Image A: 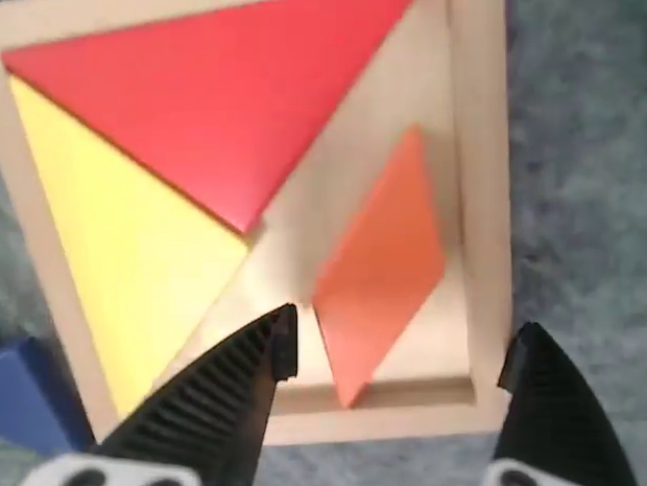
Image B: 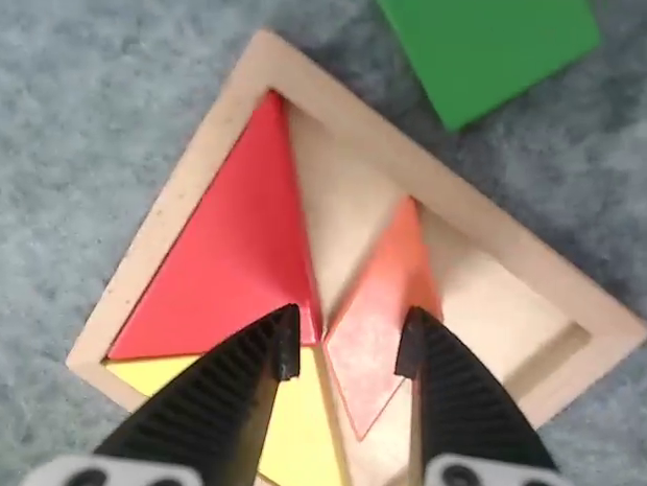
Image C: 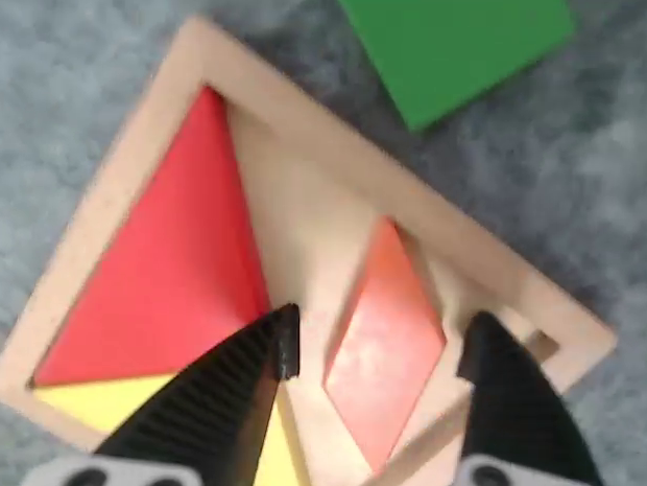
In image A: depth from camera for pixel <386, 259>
12.0 cm.
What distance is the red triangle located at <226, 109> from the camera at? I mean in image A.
11.3 cm.
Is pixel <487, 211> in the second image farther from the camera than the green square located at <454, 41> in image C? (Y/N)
Y.
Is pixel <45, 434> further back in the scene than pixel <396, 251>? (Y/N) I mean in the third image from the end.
Y.
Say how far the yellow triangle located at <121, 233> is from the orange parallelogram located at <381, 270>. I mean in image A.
6.9 cm.
